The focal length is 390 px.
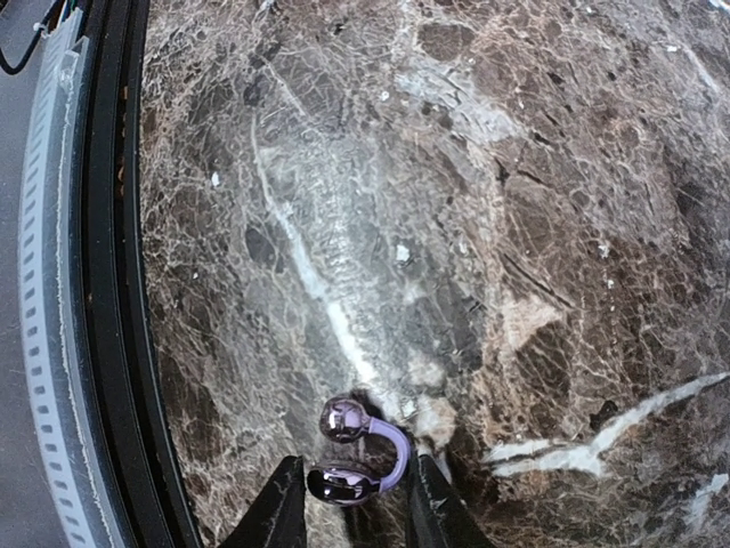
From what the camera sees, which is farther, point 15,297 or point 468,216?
point 15,297

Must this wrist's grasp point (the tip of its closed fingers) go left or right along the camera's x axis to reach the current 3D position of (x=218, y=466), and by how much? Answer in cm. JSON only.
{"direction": "left", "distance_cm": 4.7}

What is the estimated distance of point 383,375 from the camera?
0.333 feet

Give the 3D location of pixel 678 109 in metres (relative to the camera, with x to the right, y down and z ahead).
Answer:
(0.091, -0.047, 0.077)

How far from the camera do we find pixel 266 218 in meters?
0.12

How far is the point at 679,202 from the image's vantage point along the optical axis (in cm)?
7.7

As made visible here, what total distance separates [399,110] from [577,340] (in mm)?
79

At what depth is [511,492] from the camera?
86 mm

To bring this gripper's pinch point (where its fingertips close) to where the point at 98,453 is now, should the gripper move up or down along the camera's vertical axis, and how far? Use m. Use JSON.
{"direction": "down", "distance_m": 0.031}

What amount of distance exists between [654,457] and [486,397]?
51 mm

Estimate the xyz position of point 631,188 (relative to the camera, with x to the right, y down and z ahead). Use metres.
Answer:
(0.072, -0.022, 0.082)

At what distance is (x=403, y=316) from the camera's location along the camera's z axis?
101 mm

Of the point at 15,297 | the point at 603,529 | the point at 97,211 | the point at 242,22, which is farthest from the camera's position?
the point at 15,297

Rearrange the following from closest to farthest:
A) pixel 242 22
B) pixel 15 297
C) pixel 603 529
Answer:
pixel 603 529 → pixel 242 22 → pixel 15 297

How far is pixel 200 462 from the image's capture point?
121mm

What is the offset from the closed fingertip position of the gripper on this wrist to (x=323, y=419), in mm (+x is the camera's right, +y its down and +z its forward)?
(-9, -13, 6)

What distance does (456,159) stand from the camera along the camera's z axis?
99mm

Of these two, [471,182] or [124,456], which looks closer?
[471,182]

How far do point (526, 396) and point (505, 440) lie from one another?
0.041 ft

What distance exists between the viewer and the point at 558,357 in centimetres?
8.6

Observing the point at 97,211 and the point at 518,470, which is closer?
the point at 518,470

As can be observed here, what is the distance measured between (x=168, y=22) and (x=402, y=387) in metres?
0.20

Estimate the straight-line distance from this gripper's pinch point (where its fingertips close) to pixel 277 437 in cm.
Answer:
3.0

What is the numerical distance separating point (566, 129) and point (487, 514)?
0.10 m

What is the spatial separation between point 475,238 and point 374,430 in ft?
0.19

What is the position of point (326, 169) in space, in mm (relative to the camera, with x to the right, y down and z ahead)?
(-8, -31, 112)

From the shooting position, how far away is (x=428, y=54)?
104 millimetres
